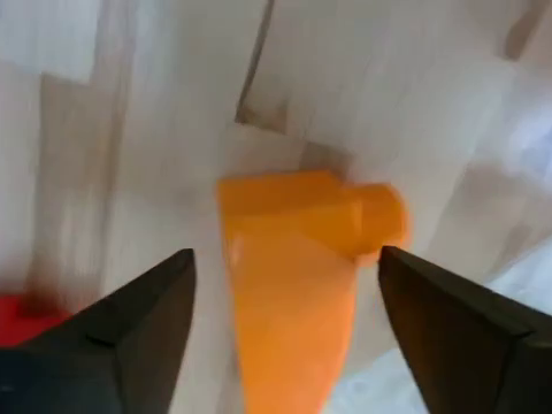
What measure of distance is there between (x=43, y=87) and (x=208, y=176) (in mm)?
55

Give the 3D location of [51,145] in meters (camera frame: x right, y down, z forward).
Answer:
(-0.069, -0.019, 0.111)

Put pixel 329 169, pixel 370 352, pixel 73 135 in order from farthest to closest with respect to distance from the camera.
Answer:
pixel 370 352 > pixel 329 169 > pixel 73 135

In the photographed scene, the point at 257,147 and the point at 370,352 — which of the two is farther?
the point at 370,352

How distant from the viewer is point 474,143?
0.457 feet

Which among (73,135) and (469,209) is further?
(469,209)

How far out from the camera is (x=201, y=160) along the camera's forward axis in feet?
0.40

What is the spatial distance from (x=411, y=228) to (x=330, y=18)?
0.08 metres

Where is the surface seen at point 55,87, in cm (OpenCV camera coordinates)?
(-6.4, -3.5, 10.5)

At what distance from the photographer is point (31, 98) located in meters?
0.10

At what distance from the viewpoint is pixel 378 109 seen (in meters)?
0.13

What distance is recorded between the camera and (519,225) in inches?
6.25

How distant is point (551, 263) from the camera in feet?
0.56

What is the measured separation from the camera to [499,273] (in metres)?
0.17

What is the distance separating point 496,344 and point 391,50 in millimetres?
92

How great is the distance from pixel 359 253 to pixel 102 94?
0.09 m

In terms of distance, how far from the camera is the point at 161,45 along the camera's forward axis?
0.11m
